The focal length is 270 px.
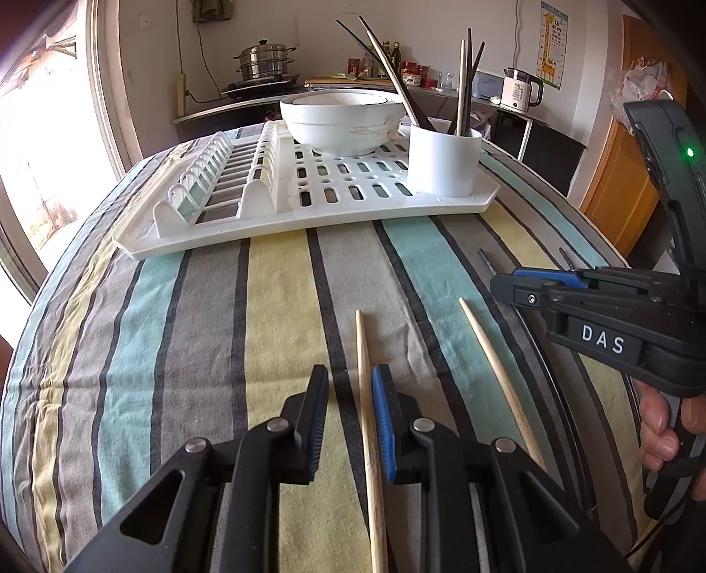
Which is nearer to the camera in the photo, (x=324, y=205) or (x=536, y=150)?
(x=324, y=205)

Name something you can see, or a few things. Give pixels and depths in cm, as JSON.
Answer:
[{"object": "white bowl", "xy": [342, 121], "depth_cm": 23.3}, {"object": "pale wooden chopstick", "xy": [365, 375], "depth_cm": 12.8}]

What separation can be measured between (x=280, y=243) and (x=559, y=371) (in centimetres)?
21.2

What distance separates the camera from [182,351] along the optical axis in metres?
0.14

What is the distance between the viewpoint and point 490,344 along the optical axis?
14.1cm

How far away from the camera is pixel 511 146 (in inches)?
46.72

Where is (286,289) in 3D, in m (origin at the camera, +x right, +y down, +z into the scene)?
(-0.039, -0.008, 0.166)

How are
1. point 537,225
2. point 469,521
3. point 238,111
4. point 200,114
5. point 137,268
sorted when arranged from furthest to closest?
point 238,111 > point 200,114 > point 537,225 > point 137,268 > point 469,521

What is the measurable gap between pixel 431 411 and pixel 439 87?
1.60m

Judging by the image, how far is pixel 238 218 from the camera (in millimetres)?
199

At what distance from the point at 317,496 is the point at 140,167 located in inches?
24.38

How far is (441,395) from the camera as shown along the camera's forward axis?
4.83 inches

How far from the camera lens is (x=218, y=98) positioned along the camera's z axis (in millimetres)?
1152

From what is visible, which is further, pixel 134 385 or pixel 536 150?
pixel 536 150

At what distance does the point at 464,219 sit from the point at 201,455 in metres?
0.25

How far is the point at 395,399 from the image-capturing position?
9.0cm

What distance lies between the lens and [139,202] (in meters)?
0.23

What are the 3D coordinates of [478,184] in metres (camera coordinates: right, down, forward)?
(0.132, -0.121, 0.235)
